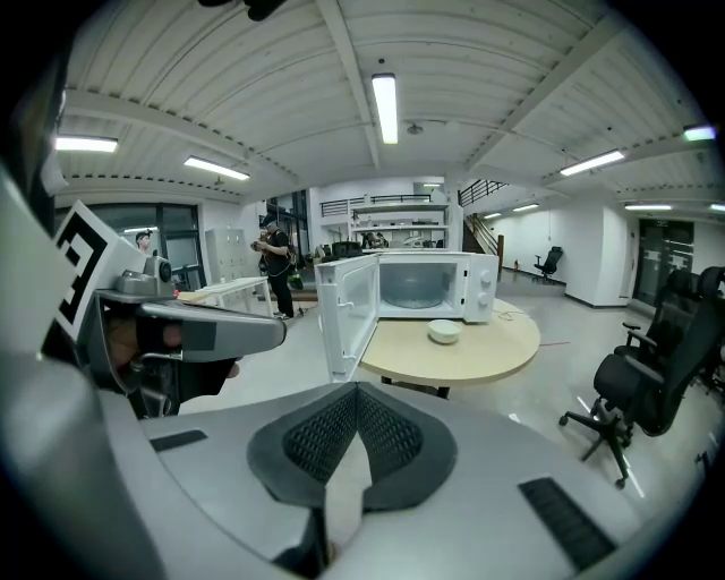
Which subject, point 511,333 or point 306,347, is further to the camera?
point 306,347

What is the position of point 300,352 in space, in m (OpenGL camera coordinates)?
(-0.623, -0.581, -1.760)

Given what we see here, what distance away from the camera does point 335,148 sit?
242.4cm

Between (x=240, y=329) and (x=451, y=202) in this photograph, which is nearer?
(x=240, y=329)

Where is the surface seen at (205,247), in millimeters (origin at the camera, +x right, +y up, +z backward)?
(-3516, 1193, -3083)

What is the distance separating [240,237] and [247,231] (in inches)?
22.96

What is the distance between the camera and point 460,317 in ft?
1.972

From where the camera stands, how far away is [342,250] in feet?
5.219

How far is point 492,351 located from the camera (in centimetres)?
40.8

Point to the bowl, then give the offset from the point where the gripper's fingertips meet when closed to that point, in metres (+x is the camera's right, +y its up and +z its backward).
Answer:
[444,332], offset (0.253, -0.042, -0.348)

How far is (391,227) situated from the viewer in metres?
3.098

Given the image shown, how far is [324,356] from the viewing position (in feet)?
5.566

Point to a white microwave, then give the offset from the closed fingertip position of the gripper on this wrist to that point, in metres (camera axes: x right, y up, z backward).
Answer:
[436, 283], offset (0.405, 0.131, -0.717)

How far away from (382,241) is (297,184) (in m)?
2.446

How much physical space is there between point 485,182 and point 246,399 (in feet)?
24.663

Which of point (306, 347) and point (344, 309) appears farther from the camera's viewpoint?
point (306, 347)

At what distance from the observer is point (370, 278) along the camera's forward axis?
21.83 inches

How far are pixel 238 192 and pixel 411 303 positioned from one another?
5.024m

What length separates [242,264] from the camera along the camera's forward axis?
3.769m
